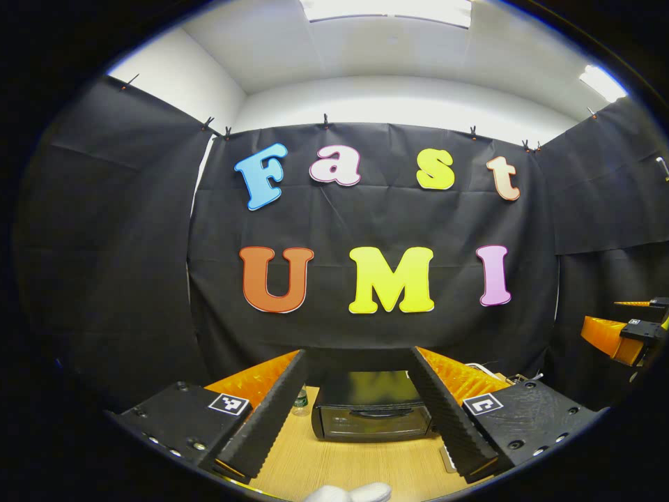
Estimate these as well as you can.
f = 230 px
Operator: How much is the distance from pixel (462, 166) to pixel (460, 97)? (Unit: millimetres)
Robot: About 743 millimetres.
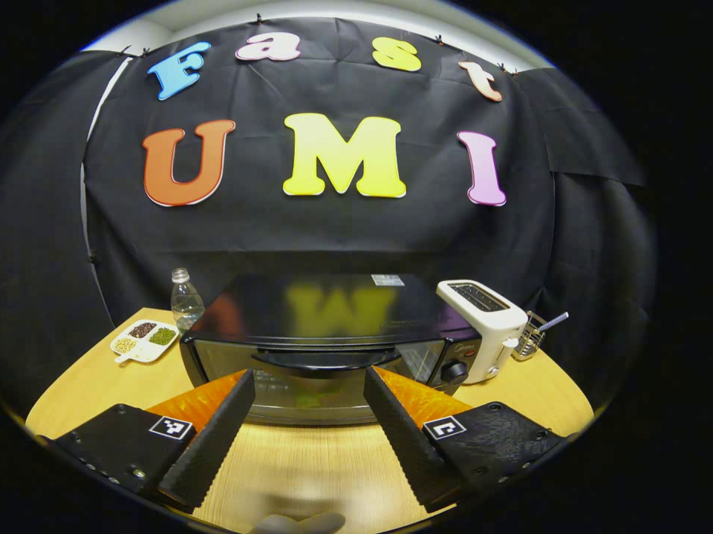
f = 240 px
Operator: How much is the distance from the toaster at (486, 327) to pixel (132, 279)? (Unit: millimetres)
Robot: About 897 millimetres.
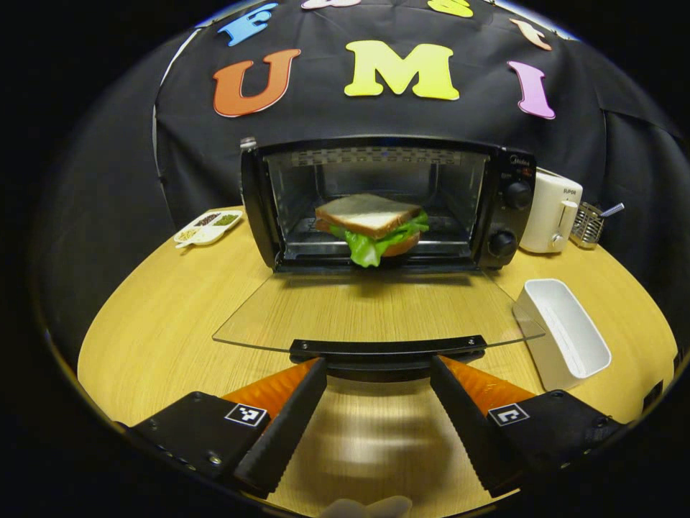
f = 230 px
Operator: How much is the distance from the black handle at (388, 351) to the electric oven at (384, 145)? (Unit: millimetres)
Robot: About 199 millimetres.
